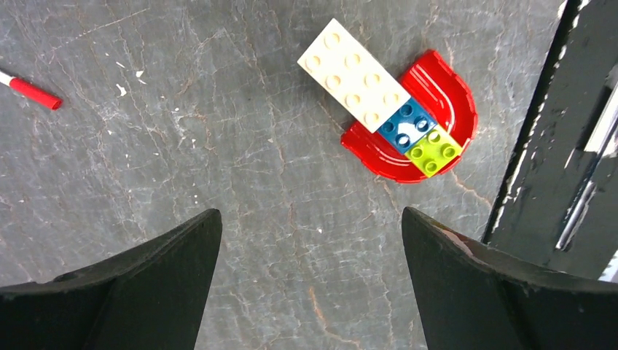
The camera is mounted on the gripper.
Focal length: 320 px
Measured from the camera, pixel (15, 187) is 343mm away.
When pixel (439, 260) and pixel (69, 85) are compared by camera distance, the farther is pixel (69, 85).
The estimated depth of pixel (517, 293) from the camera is 64mm.
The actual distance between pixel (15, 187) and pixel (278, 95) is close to 316mm.
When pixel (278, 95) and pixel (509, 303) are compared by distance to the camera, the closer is pixel (509, 303).
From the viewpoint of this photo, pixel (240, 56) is 260mm away.
